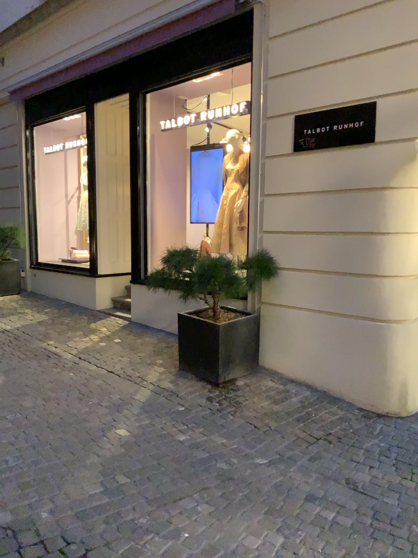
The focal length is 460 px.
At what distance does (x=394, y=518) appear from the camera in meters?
2.53

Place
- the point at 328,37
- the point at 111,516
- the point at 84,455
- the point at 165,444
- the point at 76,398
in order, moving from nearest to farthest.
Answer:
the point at 111,516, the point at 84,455, the point at 165,444, the point at 76,398, the point at 328,37

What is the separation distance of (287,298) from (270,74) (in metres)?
2.25

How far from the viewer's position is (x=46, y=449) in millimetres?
2926

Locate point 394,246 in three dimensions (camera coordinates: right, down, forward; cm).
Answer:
(157, -22, 388)

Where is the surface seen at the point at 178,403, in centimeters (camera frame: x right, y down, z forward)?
(-25, 111, 392)

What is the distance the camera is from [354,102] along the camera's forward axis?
13.2 ft

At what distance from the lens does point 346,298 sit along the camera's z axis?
4195mm

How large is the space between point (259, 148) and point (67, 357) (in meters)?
2.97

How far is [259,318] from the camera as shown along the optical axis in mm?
4832

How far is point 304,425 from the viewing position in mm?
3639

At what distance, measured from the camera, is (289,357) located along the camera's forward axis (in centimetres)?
464

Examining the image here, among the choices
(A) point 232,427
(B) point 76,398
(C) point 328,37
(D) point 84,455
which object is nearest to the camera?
(D) point 84,455

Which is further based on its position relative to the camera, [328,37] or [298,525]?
[328,37]

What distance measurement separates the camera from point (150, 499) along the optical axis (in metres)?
2.49

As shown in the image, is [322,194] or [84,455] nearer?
[84,455]

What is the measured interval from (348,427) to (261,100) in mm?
3197

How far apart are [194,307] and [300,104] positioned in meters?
2.22

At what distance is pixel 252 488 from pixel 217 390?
156 centimetres

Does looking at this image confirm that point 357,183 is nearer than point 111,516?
No

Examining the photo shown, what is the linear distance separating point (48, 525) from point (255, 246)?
3.21 metres

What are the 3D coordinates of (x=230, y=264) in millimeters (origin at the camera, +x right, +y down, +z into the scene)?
(199, -80, 4051)

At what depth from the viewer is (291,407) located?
155 inches
